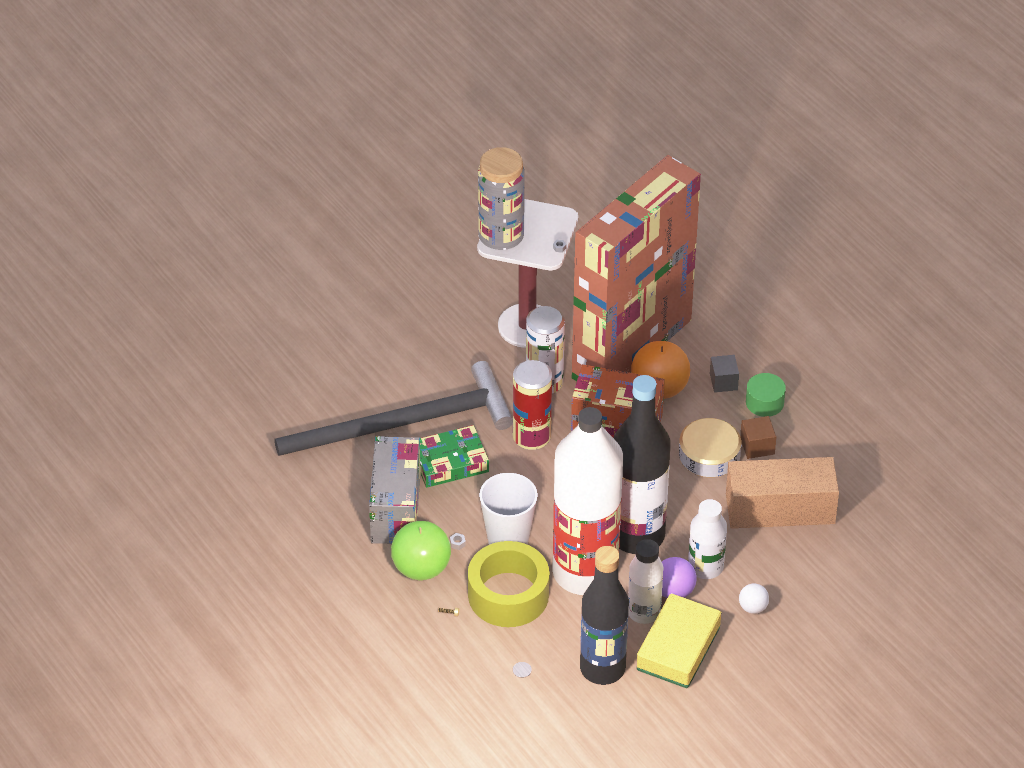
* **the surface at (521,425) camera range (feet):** 14.8
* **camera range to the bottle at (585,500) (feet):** 13.9
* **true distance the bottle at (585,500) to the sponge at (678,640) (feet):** 0.7
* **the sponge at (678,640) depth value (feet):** 14.1
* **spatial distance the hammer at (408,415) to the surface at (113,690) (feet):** 1.9
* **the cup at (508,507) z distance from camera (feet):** 14.6
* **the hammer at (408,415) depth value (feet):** 15.0
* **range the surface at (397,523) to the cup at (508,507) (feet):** 0.5
